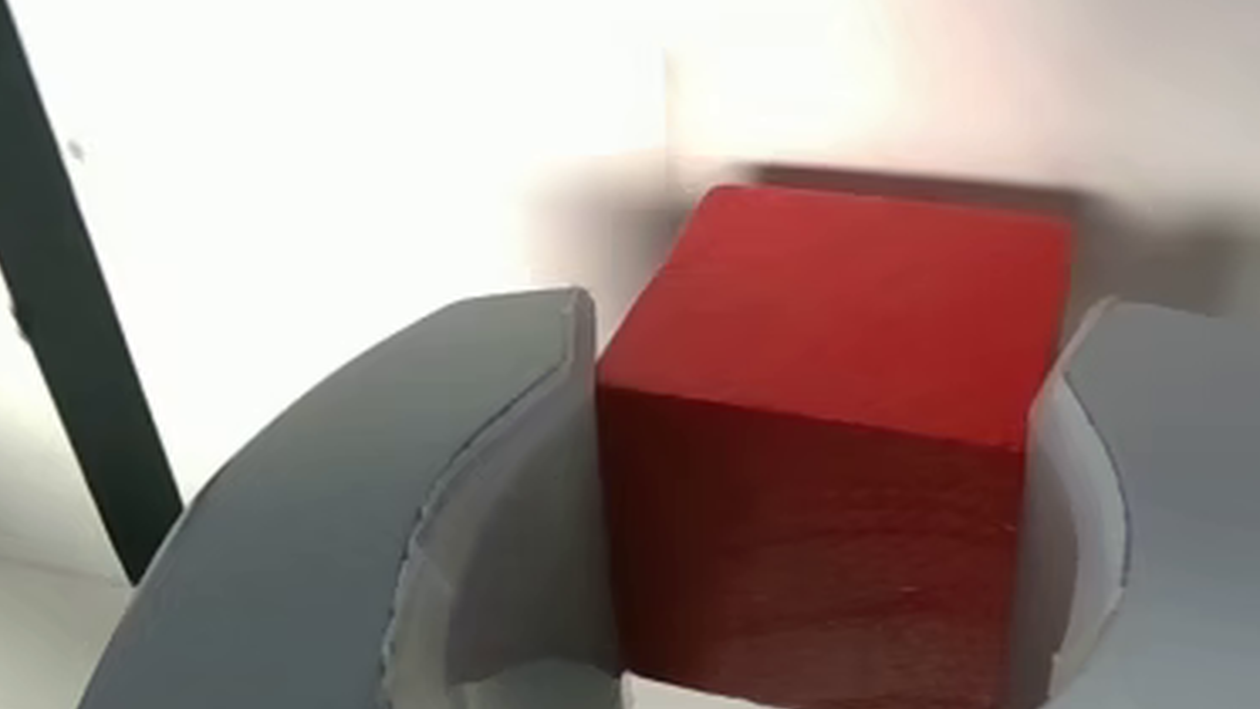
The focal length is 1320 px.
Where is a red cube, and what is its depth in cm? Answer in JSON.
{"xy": [819, 389], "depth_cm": 11.2}
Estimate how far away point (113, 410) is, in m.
0.223
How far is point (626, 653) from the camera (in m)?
0.130
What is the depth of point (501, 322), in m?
0.113
